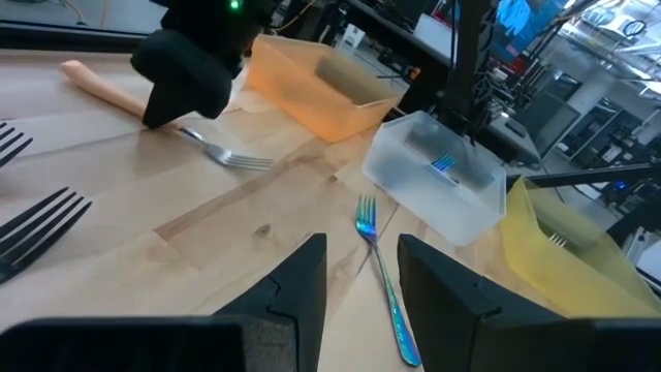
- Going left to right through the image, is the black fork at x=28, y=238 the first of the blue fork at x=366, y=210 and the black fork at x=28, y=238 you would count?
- yes
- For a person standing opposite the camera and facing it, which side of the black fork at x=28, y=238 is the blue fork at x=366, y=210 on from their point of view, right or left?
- left
